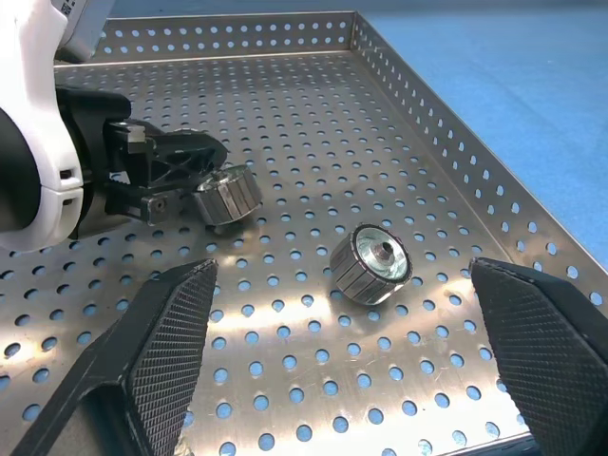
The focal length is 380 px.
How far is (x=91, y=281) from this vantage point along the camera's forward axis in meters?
0.215

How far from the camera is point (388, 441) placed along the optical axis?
0.166m

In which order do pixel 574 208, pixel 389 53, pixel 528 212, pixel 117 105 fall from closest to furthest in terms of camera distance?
pixel 117 105 → pixel 528 212 → pixel 574 208 → pixel 389 53

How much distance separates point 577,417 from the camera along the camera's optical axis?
6.4 centimetres

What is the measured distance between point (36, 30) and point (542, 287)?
161mm

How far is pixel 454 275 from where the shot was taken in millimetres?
228

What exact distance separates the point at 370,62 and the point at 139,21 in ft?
0.791

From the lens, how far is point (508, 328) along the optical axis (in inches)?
3.34

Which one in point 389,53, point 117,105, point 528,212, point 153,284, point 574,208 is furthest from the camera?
point 389,53

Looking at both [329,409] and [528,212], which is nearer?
[329,409]

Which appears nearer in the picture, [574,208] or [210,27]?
[574,208]

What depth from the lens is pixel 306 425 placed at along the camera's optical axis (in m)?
0.168

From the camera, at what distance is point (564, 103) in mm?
401

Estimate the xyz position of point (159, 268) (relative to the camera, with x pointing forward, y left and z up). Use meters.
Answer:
(0.223, 0.083, -0.022)

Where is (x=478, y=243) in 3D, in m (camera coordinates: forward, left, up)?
(0.246, -0.117, -0.009)

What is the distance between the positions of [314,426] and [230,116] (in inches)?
10.65

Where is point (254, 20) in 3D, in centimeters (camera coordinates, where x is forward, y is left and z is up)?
(40.7, 5.0, 22.9)

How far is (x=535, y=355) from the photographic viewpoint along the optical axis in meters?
0.075

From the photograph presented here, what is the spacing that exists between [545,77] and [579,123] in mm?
108

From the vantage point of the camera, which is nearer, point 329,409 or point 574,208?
point 329,409

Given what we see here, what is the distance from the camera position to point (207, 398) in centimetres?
17.4

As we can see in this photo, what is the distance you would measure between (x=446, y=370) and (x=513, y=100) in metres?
0.336

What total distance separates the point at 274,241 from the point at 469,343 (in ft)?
0.412
